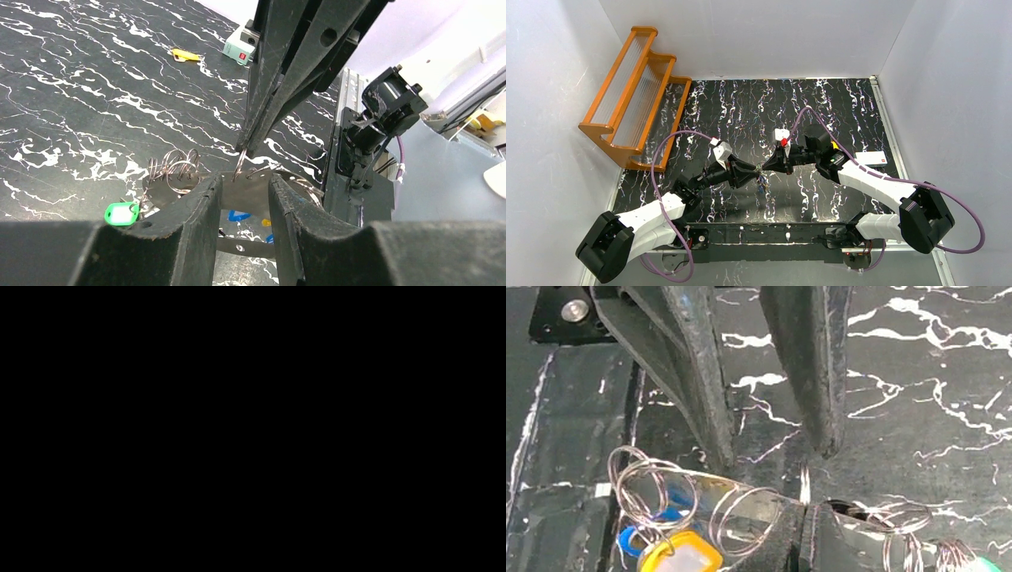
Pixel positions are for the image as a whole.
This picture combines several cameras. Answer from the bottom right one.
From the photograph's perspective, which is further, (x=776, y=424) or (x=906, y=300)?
(x=906, y=300)

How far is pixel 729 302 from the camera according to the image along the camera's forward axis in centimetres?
40.8

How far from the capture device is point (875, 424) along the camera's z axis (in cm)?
34.1

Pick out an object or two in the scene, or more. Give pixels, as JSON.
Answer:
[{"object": "ring", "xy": [805, 481]}, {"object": "yellow-orange key", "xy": [678, 563]}]

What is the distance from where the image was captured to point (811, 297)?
0.494 ft

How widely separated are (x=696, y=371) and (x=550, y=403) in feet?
0.92

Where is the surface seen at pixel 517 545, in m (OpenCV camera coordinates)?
(-0.147, 0.073, 0.350)

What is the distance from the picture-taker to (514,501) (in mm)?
362

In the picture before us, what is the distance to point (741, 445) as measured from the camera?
352mm

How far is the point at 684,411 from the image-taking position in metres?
0.17

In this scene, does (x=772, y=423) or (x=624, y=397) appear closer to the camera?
(x=772, y=423)

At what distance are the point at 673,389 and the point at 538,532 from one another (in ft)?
0.73

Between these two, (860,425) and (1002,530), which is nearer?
(1002,530)

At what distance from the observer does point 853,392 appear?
1.163ft

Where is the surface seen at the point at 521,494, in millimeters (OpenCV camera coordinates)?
(-150, 43, 364)

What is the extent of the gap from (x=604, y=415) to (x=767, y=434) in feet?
0.38

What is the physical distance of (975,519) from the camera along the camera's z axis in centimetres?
30.1

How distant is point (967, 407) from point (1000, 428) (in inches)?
0.99
